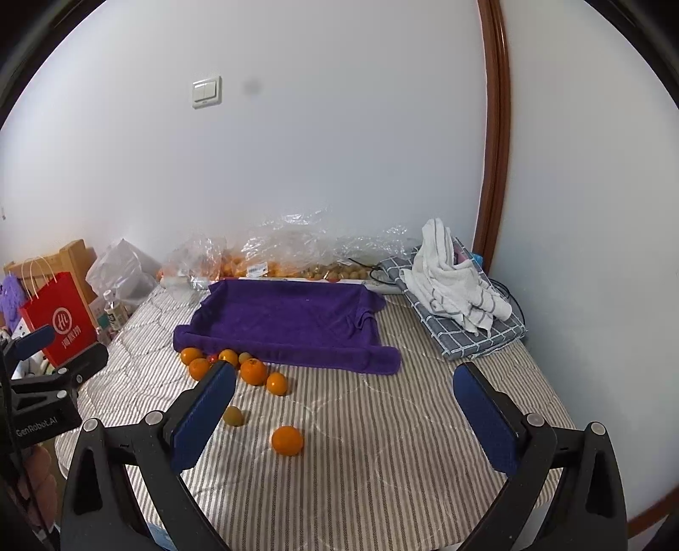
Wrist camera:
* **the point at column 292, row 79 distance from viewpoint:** 0.495 m
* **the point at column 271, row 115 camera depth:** 0.540 m
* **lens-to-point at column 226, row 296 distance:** 0.548 m
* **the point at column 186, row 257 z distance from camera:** 0.602 m
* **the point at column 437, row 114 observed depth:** 0.553 m
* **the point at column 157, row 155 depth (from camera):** 0.545 m
